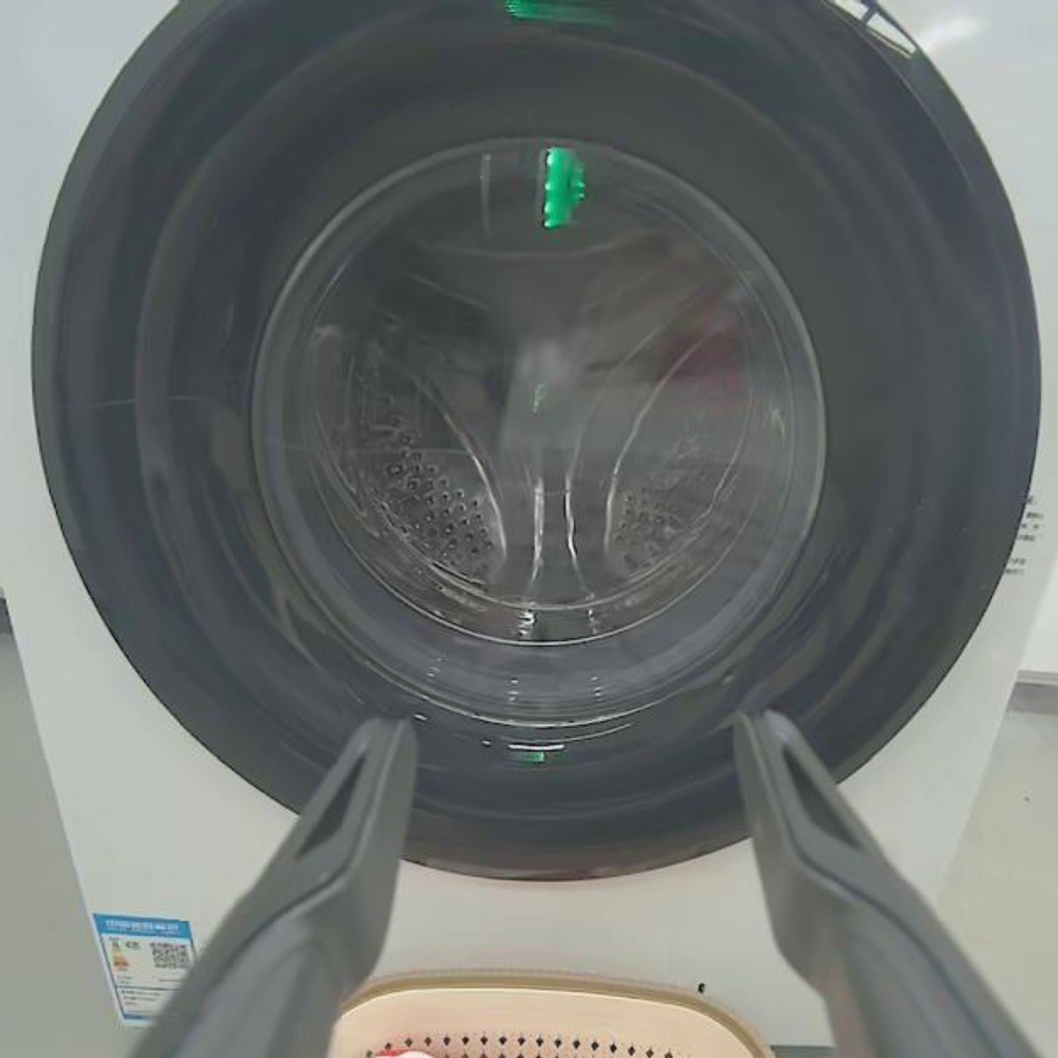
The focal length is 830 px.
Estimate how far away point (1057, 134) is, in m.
0.326
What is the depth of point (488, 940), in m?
0.554
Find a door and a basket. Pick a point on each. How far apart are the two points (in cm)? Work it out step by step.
Door: at (948, 424), depth ≈ 34.6 cm
Basket: at (559, 1018), depth ≈ 49.4 cm
Gap in the image plane ≈ 36.7 cm
Depth gap = 49.4 − 34.6 = 14.8 cm
Straight-line distance = √(gap in the image plane² + depth gap²) = √(36.7² + 14.8²) = 39.6 cm
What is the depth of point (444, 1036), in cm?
51.2
